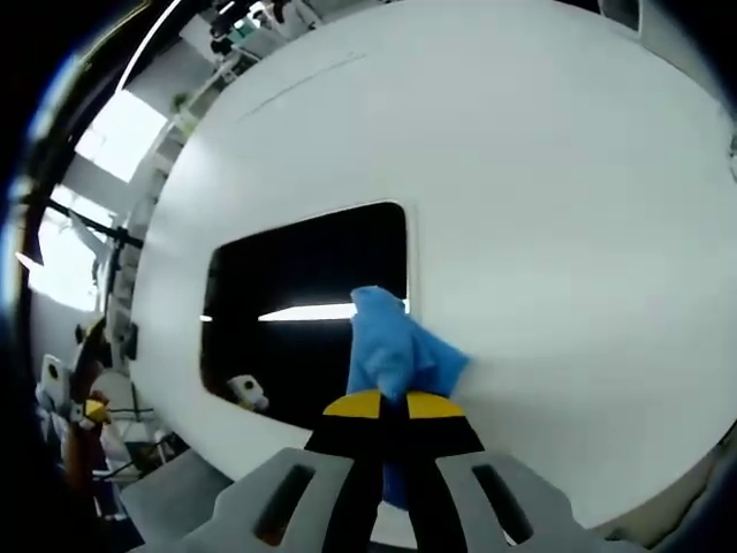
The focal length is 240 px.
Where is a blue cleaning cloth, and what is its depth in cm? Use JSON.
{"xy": [397, 357], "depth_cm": 10.5}
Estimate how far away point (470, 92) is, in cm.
17.0
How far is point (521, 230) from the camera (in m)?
0.130
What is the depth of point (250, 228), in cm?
21.8
